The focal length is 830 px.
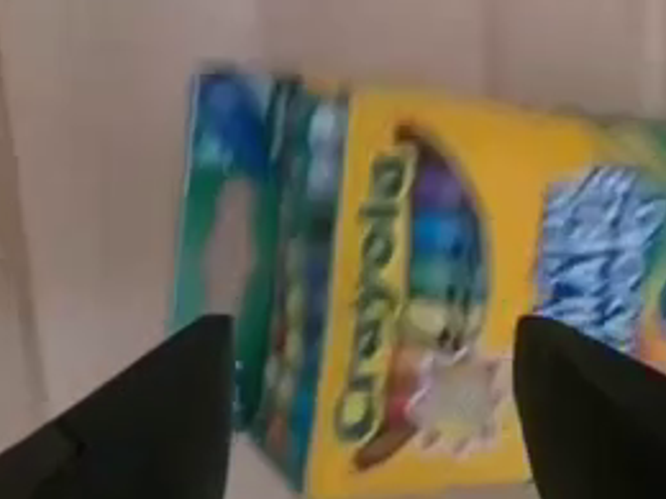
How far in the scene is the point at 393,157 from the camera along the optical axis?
0.14 m

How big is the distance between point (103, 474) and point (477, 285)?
93 millimetres

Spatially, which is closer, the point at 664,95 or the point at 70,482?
the point at 70,482

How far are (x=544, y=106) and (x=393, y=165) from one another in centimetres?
5.3

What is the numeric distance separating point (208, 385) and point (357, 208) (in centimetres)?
5.3

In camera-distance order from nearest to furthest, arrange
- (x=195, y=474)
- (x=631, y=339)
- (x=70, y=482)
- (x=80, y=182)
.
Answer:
(x=70, y=482) → (x=195, y=474) → (x=80, y=182) → (x=631, y=339)

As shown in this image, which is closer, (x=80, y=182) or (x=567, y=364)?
(x=567, y=364)

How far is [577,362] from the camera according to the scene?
9.0cm

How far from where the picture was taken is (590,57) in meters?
0.17

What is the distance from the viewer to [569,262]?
0.15 meters

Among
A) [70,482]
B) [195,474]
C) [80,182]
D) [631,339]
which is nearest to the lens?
[70,482]

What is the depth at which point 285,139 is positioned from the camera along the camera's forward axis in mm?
145

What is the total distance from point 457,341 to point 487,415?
0.02 meters

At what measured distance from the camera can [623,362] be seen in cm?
9.0

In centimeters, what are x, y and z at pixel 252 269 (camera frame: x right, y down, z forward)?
(-1.5, 0.4, 15.6)

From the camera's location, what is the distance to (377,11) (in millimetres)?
154

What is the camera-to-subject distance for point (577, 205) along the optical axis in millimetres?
152

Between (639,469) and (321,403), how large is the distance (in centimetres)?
7.0

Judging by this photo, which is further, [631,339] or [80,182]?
[631,339]

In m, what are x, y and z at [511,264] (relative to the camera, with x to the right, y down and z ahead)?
(0.032, 0.003, 0.149)

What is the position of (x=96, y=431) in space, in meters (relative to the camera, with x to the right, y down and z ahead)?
(-0.021, 0.016, 0.074)

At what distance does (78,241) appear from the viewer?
14.4 cm

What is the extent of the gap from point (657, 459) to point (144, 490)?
0.143 feet
